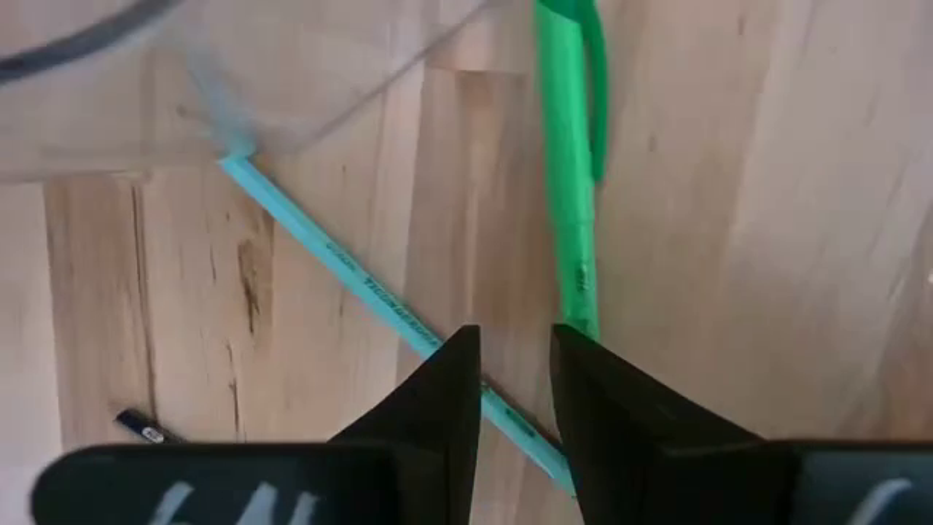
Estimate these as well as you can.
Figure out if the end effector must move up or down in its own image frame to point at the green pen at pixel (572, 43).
up

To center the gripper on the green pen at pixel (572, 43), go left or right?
right

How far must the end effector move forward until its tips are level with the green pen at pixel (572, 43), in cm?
around 3.6cm

